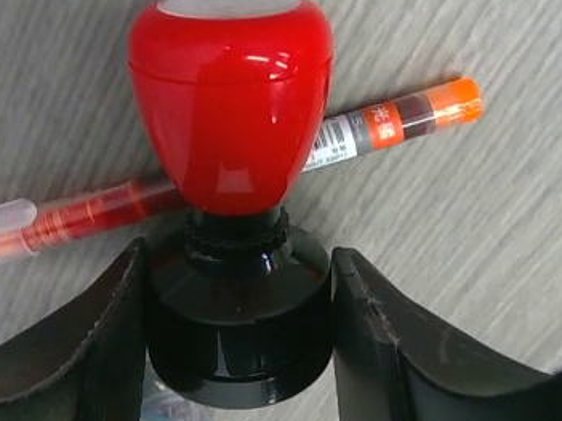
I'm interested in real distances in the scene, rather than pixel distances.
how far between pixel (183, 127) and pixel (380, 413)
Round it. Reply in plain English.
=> Around 0.05 meters.
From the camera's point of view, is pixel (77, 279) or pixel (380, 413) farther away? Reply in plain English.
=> Pixel (77, 279) is farther.
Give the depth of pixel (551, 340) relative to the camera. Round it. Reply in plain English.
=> The camera is 0.19 meters from pixel (551, 340).
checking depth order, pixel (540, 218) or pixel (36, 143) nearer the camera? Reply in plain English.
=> Looks like pixel (36, 143).
